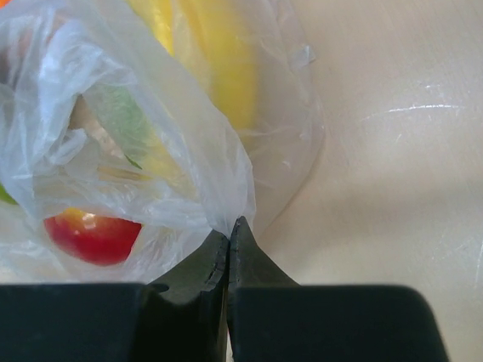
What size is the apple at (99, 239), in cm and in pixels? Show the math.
True span ≈ 5.9 cm
Edge pixels: (45, 227), (132, 247)
Span in pixels = √((132 − 45)² + (247 − 227)²) = 89 px
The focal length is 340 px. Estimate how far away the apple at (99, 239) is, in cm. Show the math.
Depth = focal length × true span ÷ span in pixels = 340 × 5.9 ÷ 89 = 22.5 cm
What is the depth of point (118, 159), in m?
0.203
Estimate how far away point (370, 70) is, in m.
0.204
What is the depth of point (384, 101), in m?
0.202
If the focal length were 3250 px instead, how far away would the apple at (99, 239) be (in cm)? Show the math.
Depth = focal length × true span ÷ span in pixels = 3250 × 5.9 ÷ 89 = 215.4 cm
